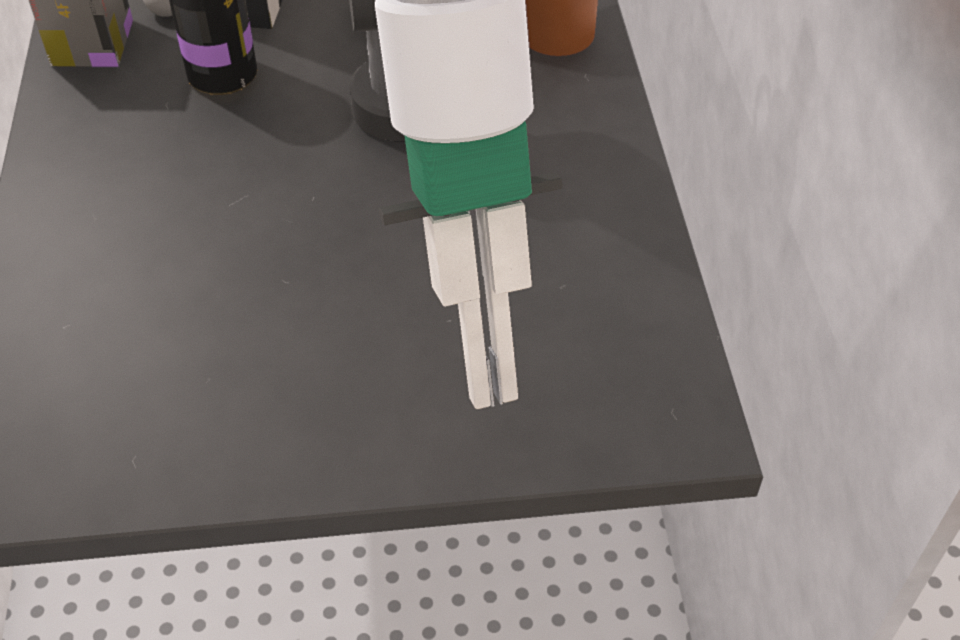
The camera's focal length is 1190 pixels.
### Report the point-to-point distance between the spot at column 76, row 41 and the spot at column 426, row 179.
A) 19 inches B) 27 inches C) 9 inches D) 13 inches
B

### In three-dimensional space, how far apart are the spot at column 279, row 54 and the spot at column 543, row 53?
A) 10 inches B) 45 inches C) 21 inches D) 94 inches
A

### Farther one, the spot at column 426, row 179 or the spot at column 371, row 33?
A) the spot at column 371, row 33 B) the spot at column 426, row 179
A

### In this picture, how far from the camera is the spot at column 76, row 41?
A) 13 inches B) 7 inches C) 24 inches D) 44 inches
D

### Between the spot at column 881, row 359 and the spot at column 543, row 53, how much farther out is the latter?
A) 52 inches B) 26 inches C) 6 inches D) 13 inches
C

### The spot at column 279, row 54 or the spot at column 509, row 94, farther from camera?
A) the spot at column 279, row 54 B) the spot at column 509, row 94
A

